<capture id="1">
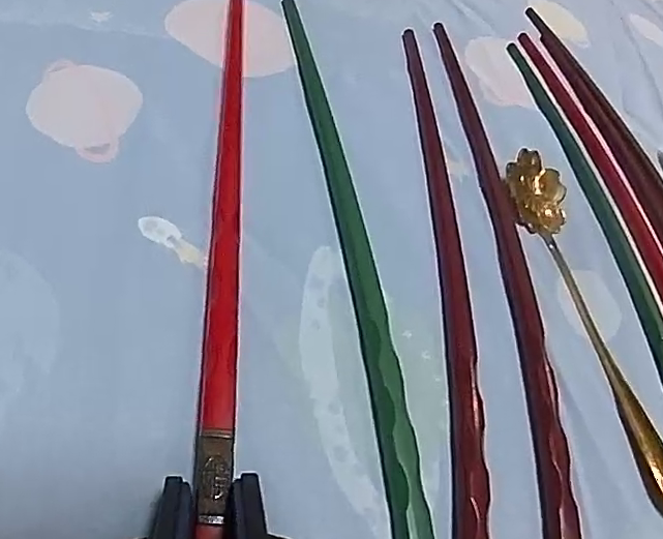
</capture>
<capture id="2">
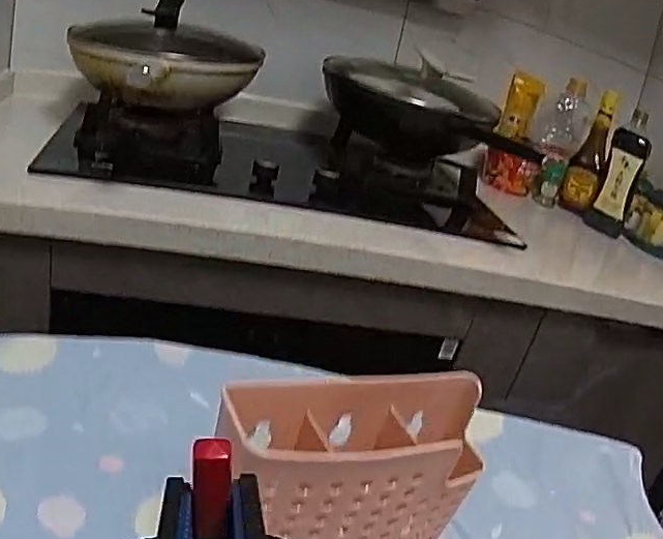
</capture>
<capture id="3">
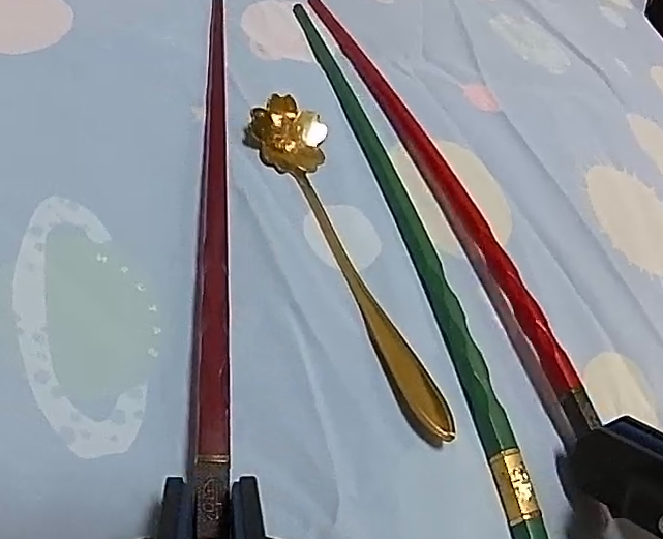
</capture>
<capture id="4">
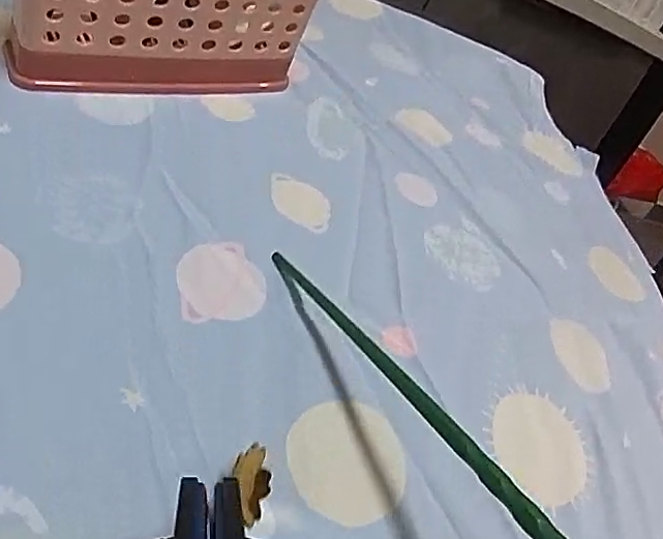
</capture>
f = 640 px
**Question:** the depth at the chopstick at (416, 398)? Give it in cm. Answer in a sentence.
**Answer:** It's about 25.8 cm away.

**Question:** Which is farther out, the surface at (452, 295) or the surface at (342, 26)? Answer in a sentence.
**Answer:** The more distant is the surface at (342, 26).

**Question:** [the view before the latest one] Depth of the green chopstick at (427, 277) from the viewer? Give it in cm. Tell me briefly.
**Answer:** Depth: 19.2 cm.

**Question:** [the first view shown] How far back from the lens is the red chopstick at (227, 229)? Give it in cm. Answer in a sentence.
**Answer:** It's roughly 16.1 cm from the lens.

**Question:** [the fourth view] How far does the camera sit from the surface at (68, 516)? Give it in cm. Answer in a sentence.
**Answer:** It's roughly 18.2 cm from the lens.

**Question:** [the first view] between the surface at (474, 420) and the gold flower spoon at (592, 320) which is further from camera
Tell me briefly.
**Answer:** Probably the gold flower spoon at (592, 320).

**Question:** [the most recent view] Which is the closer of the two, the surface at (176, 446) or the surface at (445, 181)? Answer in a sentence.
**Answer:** It's the surface at (176, 446).

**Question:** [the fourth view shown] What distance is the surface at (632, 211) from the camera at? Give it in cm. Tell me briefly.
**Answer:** Depth: 237.7 cm.

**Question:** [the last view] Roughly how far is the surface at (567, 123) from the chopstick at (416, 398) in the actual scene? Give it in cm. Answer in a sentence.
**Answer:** They're about 105.2 cm apart.

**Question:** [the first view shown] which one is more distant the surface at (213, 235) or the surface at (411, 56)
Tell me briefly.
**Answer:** the surface at (411, 56)

